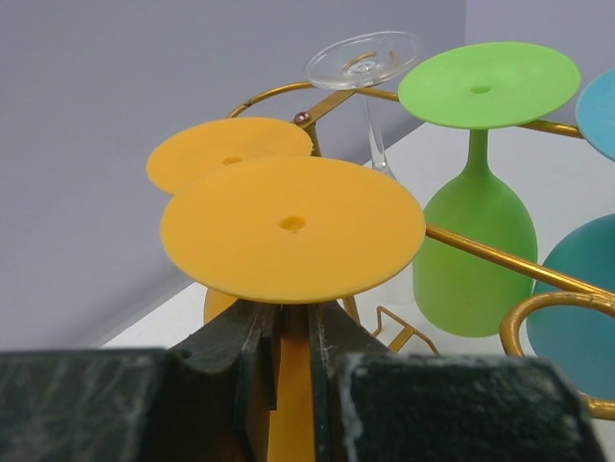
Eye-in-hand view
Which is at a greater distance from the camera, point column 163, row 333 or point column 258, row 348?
point column 163, row 333

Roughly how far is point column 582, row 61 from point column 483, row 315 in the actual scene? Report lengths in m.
0.735 meters

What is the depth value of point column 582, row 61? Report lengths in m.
0.724 meters

